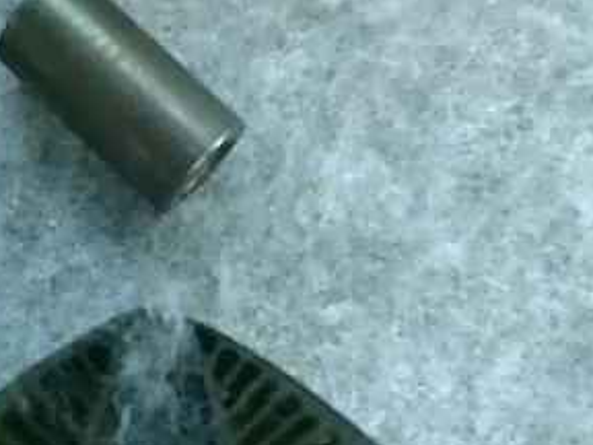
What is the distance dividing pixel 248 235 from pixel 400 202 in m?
0.02

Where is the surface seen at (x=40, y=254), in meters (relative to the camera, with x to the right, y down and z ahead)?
(-0.038, 0.005, 0.137)

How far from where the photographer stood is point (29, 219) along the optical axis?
0.14 meters

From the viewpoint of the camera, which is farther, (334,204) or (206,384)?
(334,204)

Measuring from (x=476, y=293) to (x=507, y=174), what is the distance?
0.063ft

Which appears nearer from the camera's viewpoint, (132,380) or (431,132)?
(132,380)

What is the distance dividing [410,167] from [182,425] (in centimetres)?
5.6

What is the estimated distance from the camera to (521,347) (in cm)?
14.4

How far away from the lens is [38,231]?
137mm

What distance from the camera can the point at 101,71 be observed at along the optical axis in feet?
0.41

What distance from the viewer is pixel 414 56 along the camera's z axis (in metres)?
0.15

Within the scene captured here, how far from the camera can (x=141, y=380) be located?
0.365 ft

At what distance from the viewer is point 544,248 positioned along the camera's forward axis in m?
0.15

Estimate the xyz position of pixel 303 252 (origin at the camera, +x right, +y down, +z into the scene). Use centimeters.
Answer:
(0.1, 0.4, 14.1)

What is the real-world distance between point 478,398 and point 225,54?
6.4 cm

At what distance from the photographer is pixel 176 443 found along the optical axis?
0.361 feet

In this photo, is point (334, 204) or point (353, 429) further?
point (334, 204)

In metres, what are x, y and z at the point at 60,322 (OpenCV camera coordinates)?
(-0.035, 0.015, 0.136)

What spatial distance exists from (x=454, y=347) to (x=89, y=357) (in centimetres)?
5.7

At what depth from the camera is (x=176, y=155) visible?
0.407 feet

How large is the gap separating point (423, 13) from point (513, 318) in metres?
0.05
